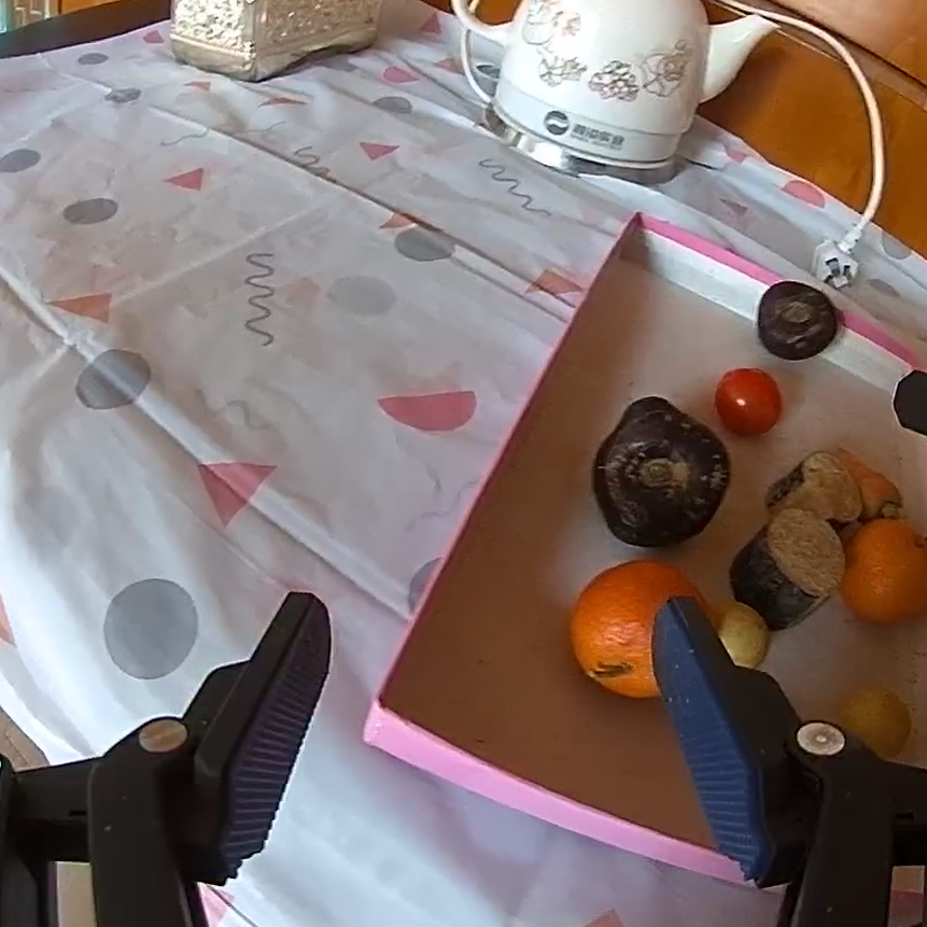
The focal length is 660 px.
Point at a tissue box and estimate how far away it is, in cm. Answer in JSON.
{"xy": [277, 2], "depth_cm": 41.7}
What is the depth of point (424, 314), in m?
0.286
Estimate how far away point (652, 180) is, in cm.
45.4
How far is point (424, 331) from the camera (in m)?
0.279
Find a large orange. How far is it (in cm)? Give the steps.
Pixel: (619, 630)
Endpoints: (598, 686), (655, 561)
Size in the image = sqrt((655 - 598)^2 + (686 - 561)^2) = 137 px
Physical size: about 3.7 cm
Depth = focal length * physical size / size in the image = 660 * 3.7 / 137 = 17.8 cm
